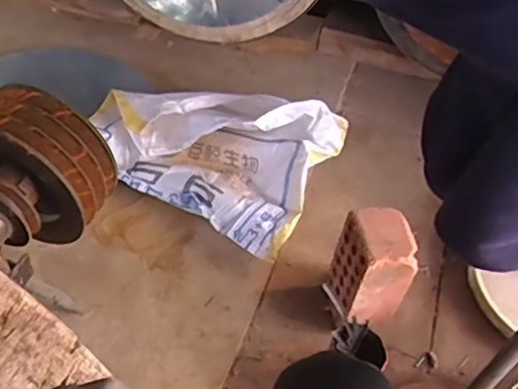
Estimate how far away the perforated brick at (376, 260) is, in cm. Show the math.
Edges: (388, 207), (348, 320)
Physical size ~ 19.0 cm
Size in pixels = sqrt((388 - 348)**2 + (320 - 207)**2) = 120 px
Focal length ~ 570 px
Depth = focal length * physical size / size in pixels = 570 * 19.0 / 120 = 90.2 cm
